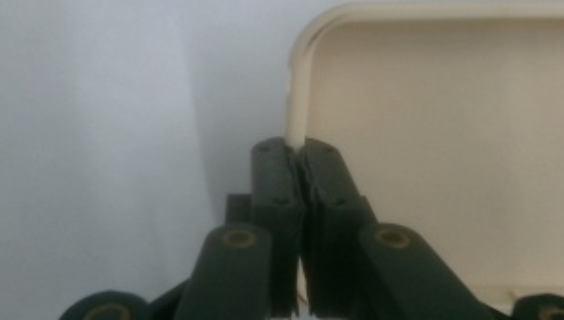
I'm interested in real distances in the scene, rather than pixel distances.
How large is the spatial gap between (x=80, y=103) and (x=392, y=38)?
99 mm

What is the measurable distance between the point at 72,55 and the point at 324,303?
0.112 m

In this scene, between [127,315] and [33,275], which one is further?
[33,275]

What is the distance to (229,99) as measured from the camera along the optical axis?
5.76 inches

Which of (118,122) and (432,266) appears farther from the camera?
(118,122)

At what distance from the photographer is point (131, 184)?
134 mm

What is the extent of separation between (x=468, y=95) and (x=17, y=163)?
12.9cm

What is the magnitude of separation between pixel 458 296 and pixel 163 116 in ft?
0.355

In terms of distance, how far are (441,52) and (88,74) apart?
10.7cm

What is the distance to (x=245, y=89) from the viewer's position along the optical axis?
0.486 feet

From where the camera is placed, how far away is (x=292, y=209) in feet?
0.244

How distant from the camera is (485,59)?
9.2cm

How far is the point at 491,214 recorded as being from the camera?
0.372 ft

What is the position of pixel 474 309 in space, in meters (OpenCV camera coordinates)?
(0.025, 0.019, 0.056)

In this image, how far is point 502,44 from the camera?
9.1cm

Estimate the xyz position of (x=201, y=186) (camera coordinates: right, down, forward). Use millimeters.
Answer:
(-28, 9, 141)

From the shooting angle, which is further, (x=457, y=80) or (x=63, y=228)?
(x=63, y=228)

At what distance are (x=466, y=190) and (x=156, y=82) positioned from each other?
10.1 centimetres

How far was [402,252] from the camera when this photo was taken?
67mm

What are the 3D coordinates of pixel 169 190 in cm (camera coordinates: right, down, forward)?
(-3.8, 1.0, 13.7)

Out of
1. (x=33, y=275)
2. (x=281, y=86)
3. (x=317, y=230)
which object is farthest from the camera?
(x=281, y=86)

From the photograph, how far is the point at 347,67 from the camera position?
0.089 metres

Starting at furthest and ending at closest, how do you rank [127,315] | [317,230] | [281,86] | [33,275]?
[281,86], [33,275], [317,230], [127,315]
